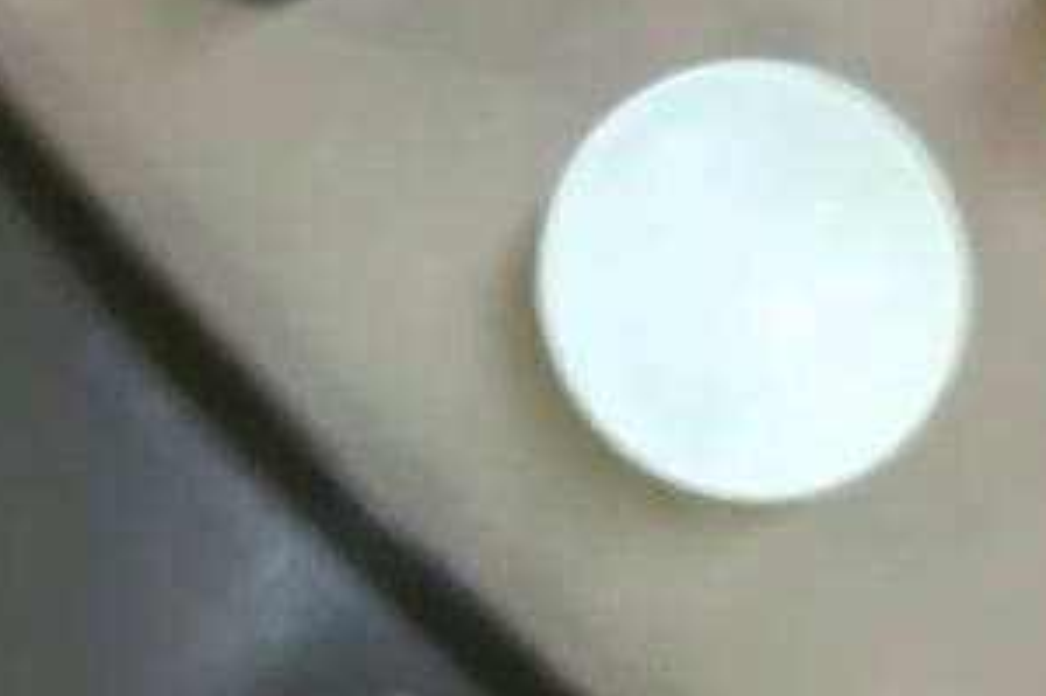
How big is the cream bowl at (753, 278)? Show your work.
Physical span: about 12.7 cm
Edge pixels: (753, 61), (753, 501)
Apparent span = 501 - 61 = 440 px
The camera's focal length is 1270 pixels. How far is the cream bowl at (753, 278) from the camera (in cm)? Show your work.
Distance = focal length * physical span / apparent span = 1270 * 12.7 / 440 = 36.7 cm
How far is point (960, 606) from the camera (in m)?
0.37
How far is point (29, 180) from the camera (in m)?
0.31
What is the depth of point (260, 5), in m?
0.34
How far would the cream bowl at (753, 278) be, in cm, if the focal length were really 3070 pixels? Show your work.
Distance = focal length * physical span / apparent span = 3070 * 12.7 / 440 = 88.6 cm
